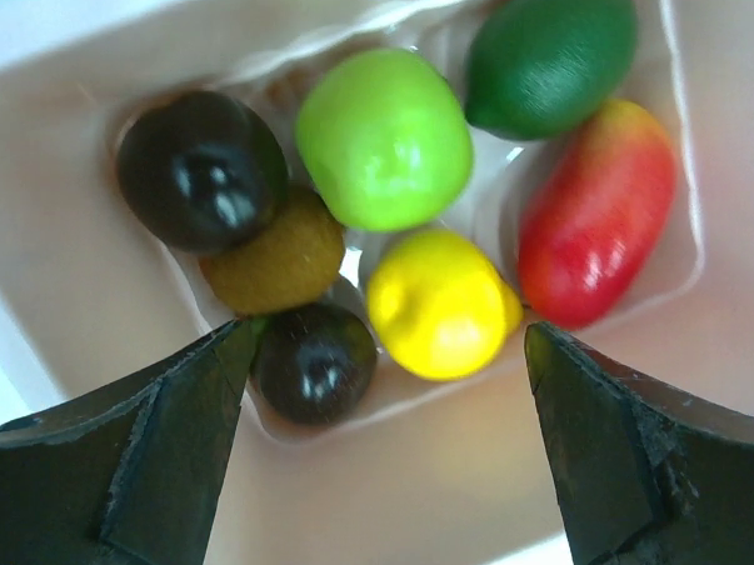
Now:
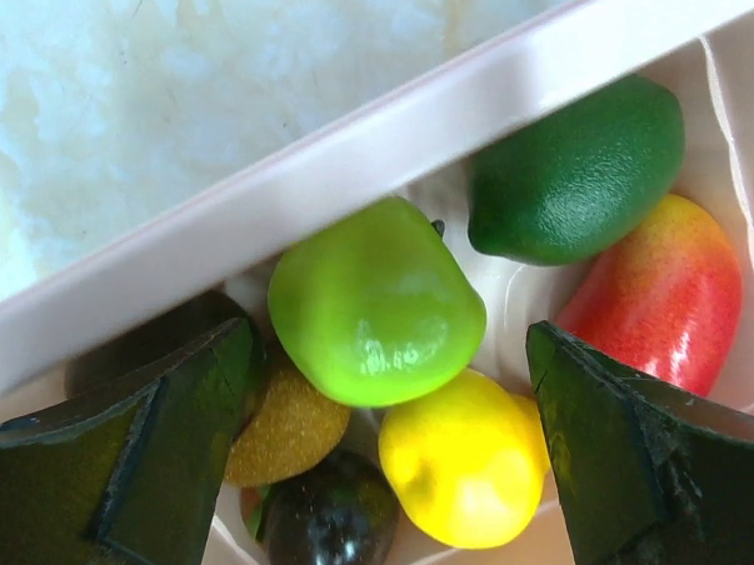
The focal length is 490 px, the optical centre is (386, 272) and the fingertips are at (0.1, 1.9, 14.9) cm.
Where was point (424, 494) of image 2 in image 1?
[406, 325]
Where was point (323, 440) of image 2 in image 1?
[321, 272]
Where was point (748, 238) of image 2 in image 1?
[682, 137]
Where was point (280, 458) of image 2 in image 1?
[282, 283]
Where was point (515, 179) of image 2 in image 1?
[505, 52]
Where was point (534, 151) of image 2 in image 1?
[523, 29]
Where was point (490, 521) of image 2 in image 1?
[460, 352]
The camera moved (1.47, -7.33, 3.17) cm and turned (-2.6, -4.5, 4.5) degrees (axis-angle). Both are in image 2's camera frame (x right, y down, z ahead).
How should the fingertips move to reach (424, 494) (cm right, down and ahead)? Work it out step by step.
Same point in image 1: (406, 325)
Lens distortion: small
Without the rotation = (406, 325) rotated by (2.6, 4.5, -4.5) degrees = (448, 300)
Disparity in y = 300 − 494 = -194 px
Pixels from centre = 300 − 272 = 28 px
Depth = (focal length × move down − pixels from centre × move ahead) ÷ disparity = (490 × (-7.33) − 28 × 3.17) ÷ (-194) = (-3591.7 − 88.76) ÷ (-194) = -3680.46 ÷ (-194) = 19.0 cm
Right of the camera = (x − centre x) × depth ÷ focal length = (424 − 386) × 19.0 ÷ 490 = 1.5 cm
Down from the camera = (y − centre y) × depth ÷ focal length = (494 − 272) × 19.0 ÷ 490 = 8.6 cm
From the fingertips = (right, down, depth) − fingertips = (1.5, 8.6, 19.0) − (0.1, 1.9, 14.9) = (1.4, 6.7, 4.1) cm
Between the fingers? no
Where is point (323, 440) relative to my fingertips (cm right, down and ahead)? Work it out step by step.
Same point in image 1: (321, 272)
Lens distortion: small
Without the rotation = (321, 272) rotated by (2.6, 4.5, -4.5) degrees = (359, 253)
Disparity in y = 253 − 440 = -187 px
Pixels from centre = 253 − 272 = -19 px
Depth = (focal length × move down − pixels from centre × move ahead) ÷ disparity = (490 × (-7.33) − (-19) × 3.17) ÷ (-187) = (-3591.7 − (-60.23)) ÷ (-187) = -3531.47 ÷ (-187) = 18.9 cm
Right of the camera = (x − centre x) × depth ÷ focal length = (323 − 386) × 18.9 ÷ 490 = -2.4 cm
Down from the camera = (y − centre y) × depth ÷ focal length = (440 − 272) × 18.9 ÷ 490 = 6.5 cm
From the fingertips = (right, down, depth) − fingertips = (-2.4, 6.5, 18.9) − (0.1, 1.9, 14.9) = (-2.5, 4.6, 4.0) cm
Between the fingers? no
